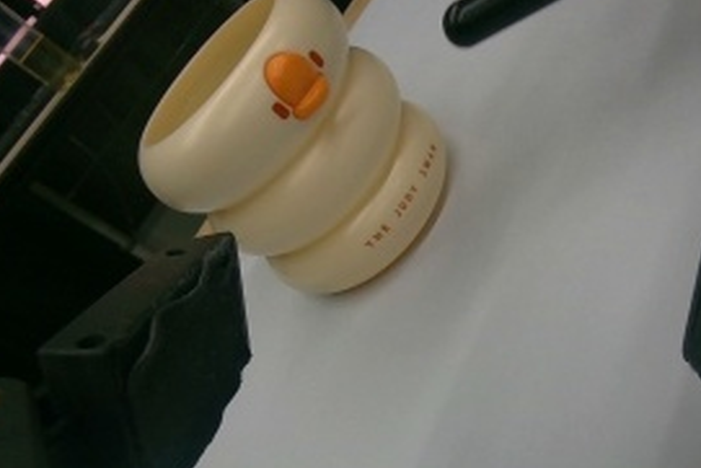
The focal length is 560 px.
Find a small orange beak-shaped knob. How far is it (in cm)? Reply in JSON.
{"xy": [298, 84], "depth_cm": 18.6}
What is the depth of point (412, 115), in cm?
24.2
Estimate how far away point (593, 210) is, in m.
0.194
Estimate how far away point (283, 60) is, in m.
0.184
